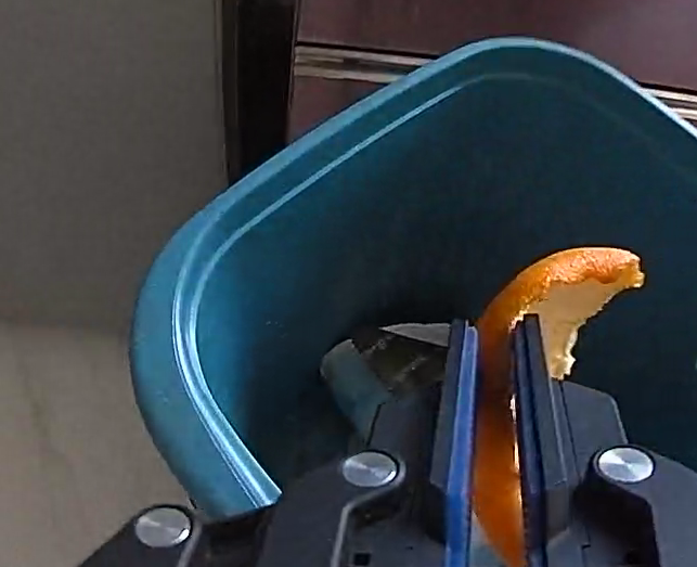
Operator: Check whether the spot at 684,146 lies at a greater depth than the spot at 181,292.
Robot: Yes
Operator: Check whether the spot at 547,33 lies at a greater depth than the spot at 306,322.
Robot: Yes
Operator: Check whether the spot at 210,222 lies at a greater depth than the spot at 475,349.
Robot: Yes
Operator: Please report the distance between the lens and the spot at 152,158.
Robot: The distance from the camera to the spot at 152,158 is 51.6 cm.
